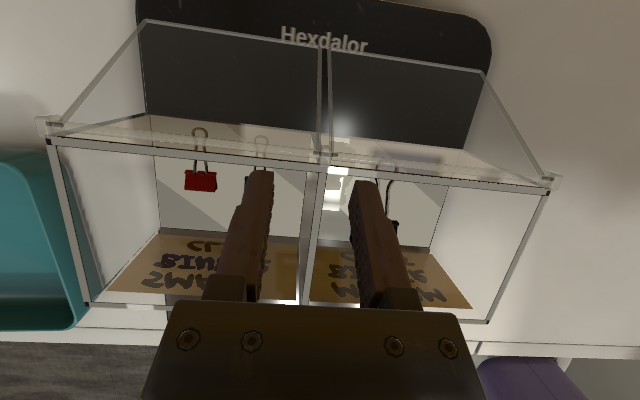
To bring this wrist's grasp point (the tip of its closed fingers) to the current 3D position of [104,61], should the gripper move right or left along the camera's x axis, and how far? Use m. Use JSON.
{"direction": "left", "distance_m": 0.108}

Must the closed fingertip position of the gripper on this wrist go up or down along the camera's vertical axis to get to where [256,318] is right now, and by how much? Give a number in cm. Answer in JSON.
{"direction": "down", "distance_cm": 3.2}

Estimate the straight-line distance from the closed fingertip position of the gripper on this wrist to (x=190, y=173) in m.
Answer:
0.066

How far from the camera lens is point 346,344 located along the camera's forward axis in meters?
0.063

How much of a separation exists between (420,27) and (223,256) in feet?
0.440

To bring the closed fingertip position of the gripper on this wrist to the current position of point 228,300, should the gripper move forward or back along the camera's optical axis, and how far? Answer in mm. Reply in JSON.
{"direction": "back", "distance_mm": 56}

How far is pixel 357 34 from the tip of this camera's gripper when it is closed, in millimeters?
76

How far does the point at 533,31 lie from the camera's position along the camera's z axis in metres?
0.156

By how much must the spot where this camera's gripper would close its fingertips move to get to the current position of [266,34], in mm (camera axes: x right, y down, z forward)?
(-22, -71, 2)

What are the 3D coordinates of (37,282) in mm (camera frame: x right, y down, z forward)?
(-190, 55, 192)

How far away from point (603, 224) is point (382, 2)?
224 mm

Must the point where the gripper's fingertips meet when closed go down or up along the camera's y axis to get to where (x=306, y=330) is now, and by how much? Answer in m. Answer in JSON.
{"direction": "down", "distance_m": 0.034}

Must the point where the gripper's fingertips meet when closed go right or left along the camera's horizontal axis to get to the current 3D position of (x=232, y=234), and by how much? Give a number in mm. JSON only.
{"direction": "left", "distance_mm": 25}

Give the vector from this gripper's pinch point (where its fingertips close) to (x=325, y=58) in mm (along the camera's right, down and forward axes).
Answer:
(6, -63, 7)

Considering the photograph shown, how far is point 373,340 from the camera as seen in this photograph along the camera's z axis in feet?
0.213

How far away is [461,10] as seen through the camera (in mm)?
149

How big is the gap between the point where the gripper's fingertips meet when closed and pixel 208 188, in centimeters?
5.8

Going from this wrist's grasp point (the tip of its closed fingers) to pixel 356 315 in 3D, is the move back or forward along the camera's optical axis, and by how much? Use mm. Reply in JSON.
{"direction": "back", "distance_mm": 62}

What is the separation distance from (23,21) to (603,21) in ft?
0.981

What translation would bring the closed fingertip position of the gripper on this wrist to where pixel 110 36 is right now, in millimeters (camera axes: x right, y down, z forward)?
(-102, -77, 13)
